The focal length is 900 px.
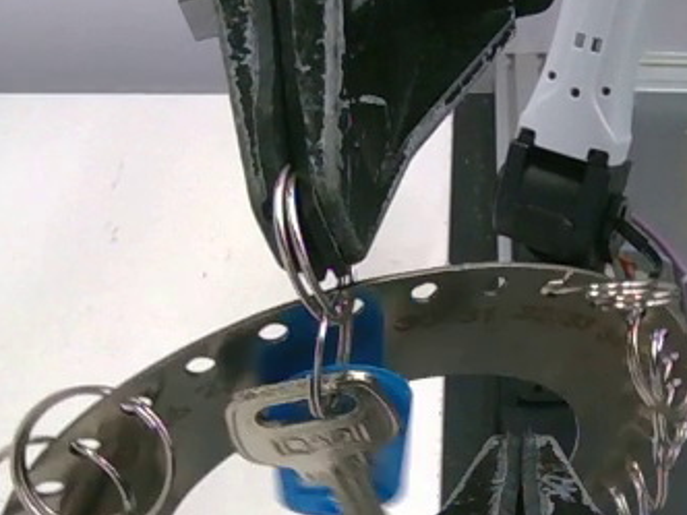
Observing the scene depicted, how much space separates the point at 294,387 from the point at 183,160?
2.230 ft

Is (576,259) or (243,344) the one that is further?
(576,259)

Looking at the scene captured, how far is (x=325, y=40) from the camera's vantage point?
0.12m

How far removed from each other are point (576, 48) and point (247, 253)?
0.31 meters

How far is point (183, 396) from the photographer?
0.14 m

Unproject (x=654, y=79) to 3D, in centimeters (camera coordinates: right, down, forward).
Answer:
(29.2, -16.9, 82.3)

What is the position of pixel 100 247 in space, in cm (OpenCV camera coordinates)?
(-17.9, -0.6, 74.0)

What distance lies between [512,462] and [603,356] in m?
0.05

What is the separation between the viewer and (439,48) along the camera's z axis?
0.16 metres

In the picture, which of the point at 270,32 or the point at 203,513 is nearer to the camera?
the point at 270,32

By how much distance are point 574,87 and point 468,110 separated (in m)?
0.29

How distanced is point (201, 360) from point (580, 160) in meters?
0.45

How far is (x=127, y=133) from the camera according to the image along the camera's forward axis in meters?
0.83

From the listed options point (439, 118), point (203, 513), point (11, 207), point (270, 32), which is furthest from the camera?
point (11, 207)

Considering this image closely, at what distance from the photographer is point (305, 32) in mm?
122

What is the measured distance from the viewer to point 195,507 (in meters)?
0.57

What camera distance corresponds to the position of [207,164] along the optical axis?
2.605 feet

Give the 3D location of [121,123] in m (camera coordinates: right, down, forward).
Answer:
(-0.184, -0.113, 0.843)

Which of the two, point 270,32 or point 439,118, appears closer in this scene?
point 270,32

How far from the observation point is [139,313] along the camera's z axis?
2.264 ft

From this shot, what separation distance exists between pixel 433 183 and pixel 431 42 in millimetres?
594

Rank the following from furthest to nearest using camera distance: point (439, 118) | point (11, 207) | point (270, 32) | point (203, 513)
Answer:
point (11, 207) > point (203, 513) > point (439, 118) > point (270, 32)

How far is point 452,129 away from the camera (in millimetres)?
799
